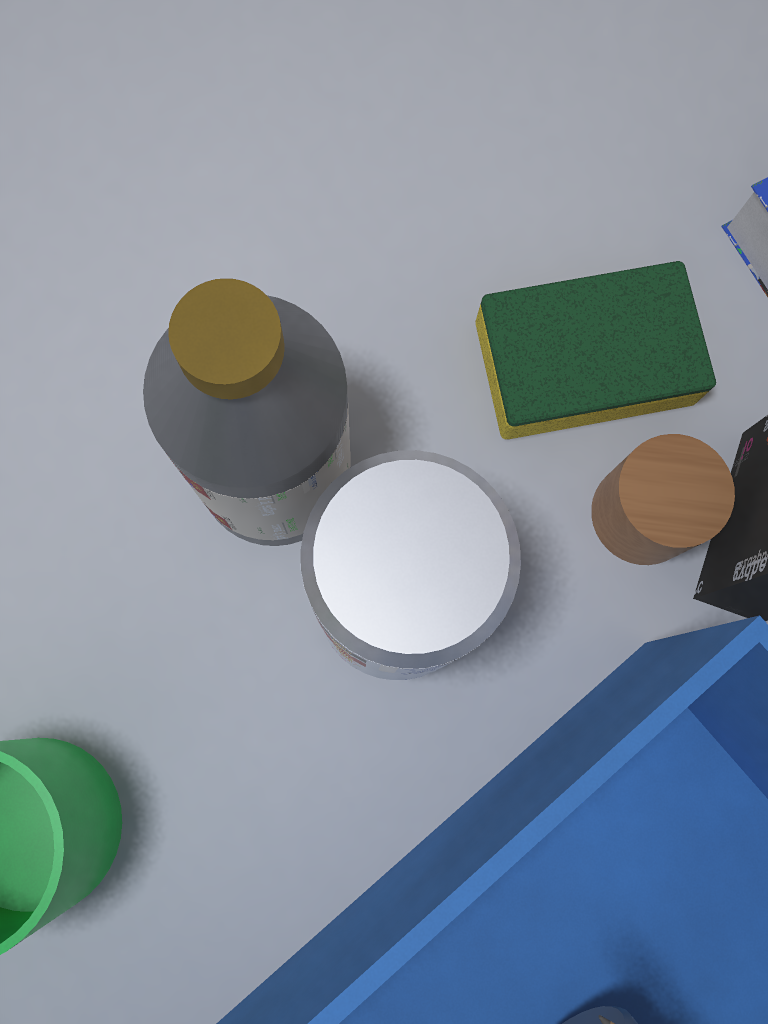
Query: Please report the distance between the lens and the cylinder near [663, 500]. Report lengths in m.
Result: Approx. 0.376 m.
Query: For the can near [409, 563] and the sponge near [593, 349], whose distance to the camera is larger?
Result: The sponge.
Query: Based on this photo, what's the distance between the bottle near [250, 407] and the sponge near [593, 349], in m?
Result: Approx. 0.179 m.
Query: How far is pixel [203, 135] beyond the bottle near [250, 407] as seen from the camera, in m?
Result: Approx. 0.169 m.
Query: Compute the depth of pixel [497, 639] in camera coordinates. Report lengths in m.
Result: Approx. 0.410 m.
